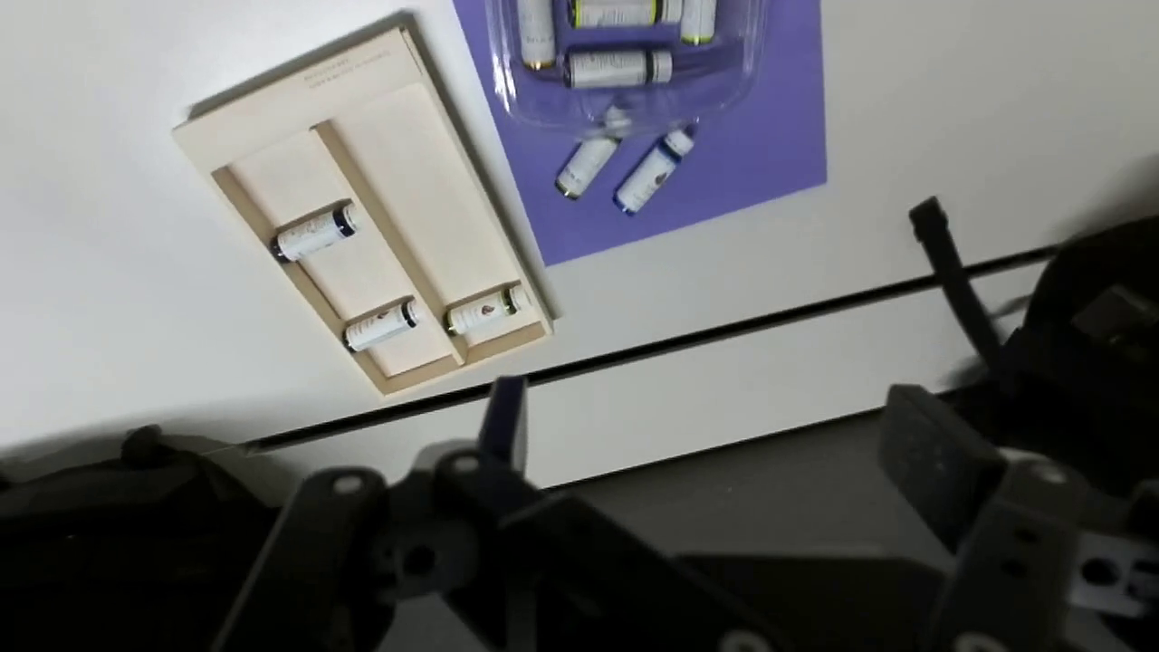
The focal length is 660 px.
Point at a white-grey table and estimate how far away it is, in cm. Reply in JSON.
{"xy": [100, 236], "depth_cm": 52.5}
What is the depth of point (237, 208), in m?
0.509
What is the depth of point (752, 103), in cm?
52.5
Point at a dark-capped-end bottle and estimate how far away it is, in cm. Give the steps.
Pixel: (312, 234)
Edges: (273, 252), (352, 216)
Span in the image = sqrt((352 - 273)^2 + (252 - 216)^2) = 87 px
Actual span: about 7.1 cm
Depth = focal length * actual span / span in the image = 660 * 7.1 / 87 = 53.9 cm
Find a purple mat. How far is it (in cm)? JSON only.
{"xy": [770, 154], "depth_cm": 55.2}
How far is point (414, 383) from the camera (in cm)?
62.8
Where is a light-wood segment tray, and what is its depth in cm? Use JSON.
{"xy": [263, 122], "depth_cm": 47.0}
